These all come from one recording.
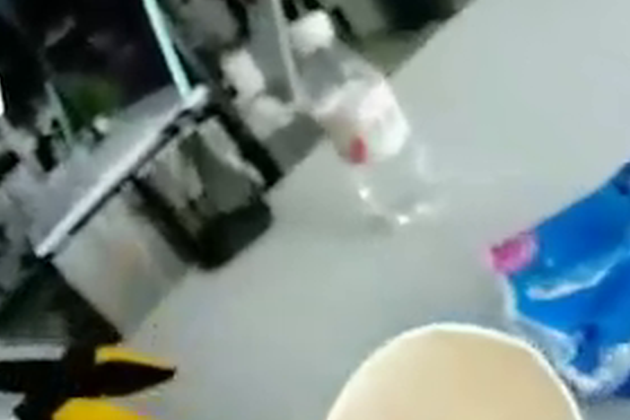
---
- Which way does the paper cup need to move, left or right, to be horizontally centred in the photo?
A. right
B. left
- B
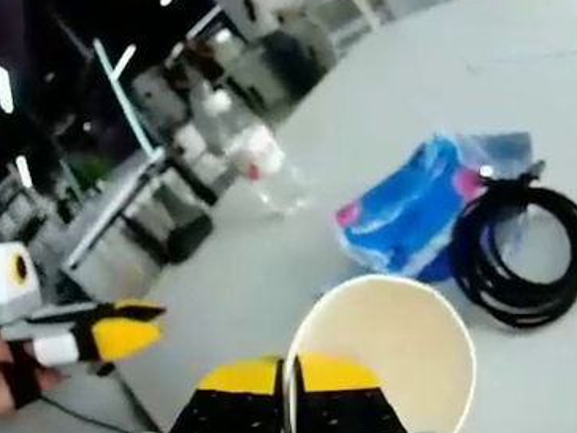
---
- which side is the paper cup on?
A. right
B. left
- A
